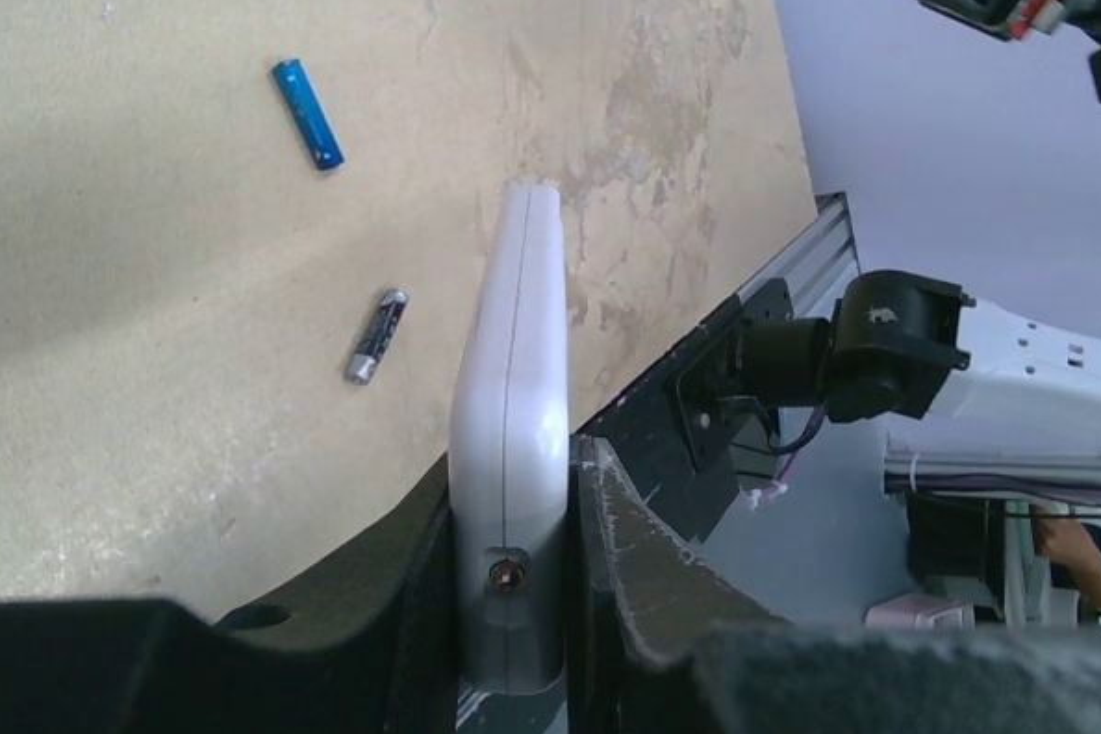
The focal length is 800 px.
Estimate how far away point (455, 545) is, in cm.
10.9
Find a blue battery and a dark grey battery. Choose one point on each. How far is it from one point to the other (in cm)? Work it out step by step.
Blue battery: at (297, 89), depth ~ 30.1 cm
Dark grey battery: at (395, 301), depth ~ 33.5 cm
Difference in the image plane ~ 8.5 cm
Depth difference = 33.5 - 30.1 = 3.4 cm
Straight-line distance = sqrt(difference in the image plane**2 + depth difference**2) = sqrt(8.5**2 + 3.4**2) = 9.2 cm
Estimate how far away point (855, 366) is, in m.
0.481
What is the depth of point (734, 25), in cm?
63.5
